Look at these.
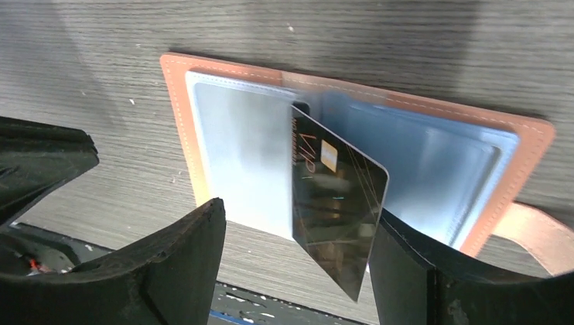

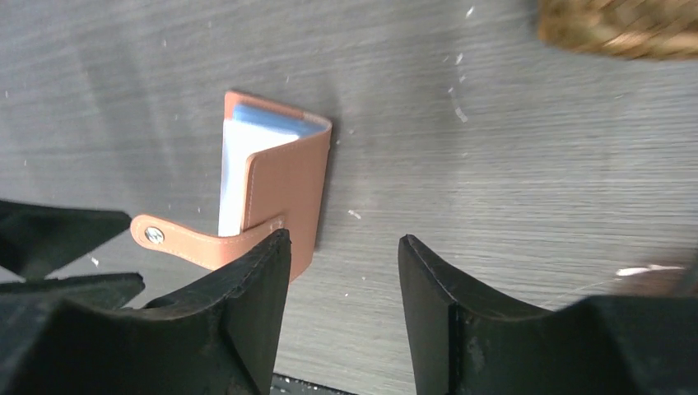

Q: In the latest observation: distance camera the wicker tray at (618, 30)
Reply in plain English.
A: The wicker tray at (618, 30) sits 11 centimeters from the camera.
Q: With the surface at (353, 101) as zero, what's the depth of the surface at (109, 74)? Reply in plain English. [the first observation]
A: Taking the surface at (353, 101) as the reference, the surface at (109, 74) is farther away by 4 centimeters.
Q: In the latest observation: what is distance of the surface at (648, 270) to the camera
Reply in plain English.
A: Measured from the camera, the surface at (648, 270) is 19 centimeters away.
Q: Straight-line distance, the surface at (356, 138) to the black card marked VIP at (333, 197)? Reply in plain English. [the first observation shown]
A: Measured point to point, the surface at (356, 138) and the black card marked VIP at (333, 197) are 3 centimeters apart.
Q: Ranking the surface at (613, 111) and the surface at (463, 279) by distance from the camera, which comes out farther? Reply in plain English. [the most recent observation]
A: Of the surface at (613, 111) and the surface at (463, 279), the camera is farther from the surface at (613, 111).
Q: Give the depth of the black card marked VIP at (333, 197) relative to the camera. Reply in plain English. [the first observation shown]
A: The distance from the camera to the black card marked VIP at (333, 197) is 14 centimeters.
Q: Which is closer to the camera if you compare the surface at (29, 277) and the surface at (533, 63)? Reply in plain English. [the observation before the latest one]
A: Between the surface at (29, 277) and the surface at (533, 63), the one more in the foreground is the surface at (29, 277).
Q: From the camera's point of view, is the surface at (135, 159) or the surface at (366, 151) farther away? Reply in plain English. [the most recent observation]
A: Between the surface at (366, 151) and the surface at (135, 159), the greater distance from the camera belongs to the surface at (135, 159).
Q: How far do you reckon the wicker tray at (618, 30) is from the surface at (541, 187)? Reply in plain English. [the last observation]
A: The Euclidean distance from the wicker tray at (618, 30) to the surface at (541, 187) measures 10 centimeters.
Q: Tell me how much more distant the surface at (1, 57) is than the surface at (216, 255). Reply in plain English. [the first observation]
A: The surface at (1, 57) sits deeper in the scene than the surface at (216, 255), by 7 centimeters.
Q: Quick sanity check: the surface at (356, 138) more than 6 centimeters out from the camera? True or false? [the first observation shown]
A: true
